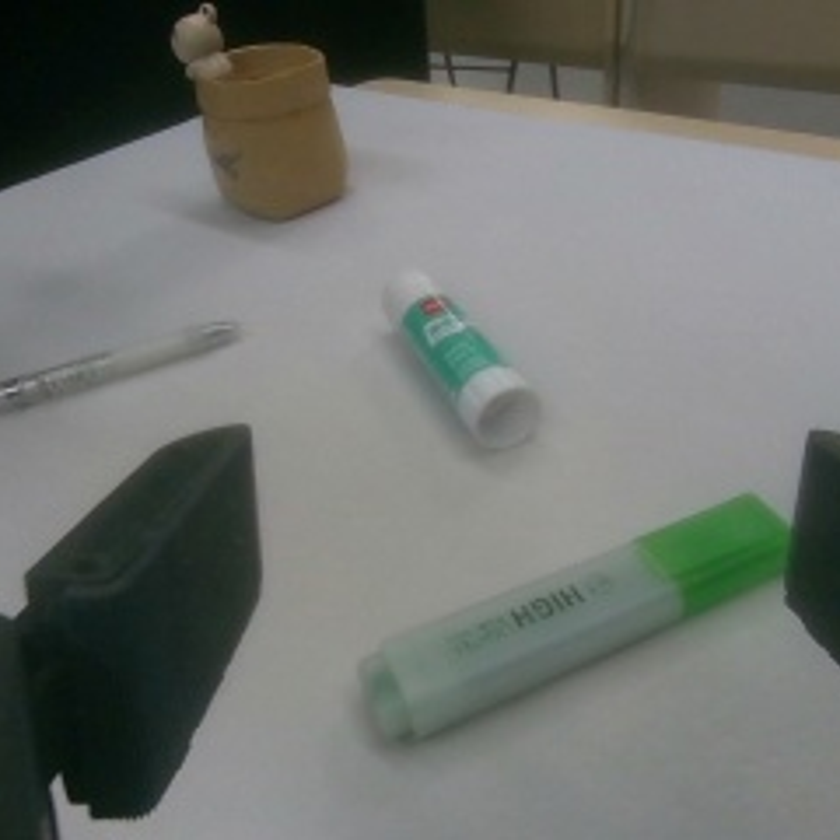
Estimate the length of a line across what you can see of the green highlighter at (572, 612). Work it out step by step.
Real size ≈ 2.3 cm
Edges: (556, 574), (593, 661)
Size in the image = sqrt((593 - 556)^2 + (661 - 574)^2) = 95 px
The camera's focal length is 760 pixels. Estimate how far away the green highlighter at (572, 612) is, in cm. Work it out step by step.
Distance = focal length * real size / size in the image = 760 * 2.3 / 95 = 18.4 cm
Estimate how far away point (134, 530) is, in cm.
7.3
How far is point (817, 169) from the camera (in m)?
0.42
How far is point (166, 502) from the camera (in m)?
0.08
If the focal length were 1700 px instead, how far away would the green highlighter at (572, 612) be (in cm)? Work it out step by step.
Distance = focal length * real size / size in the image = 1700 * 2.3 / 95 = 41.2 cm
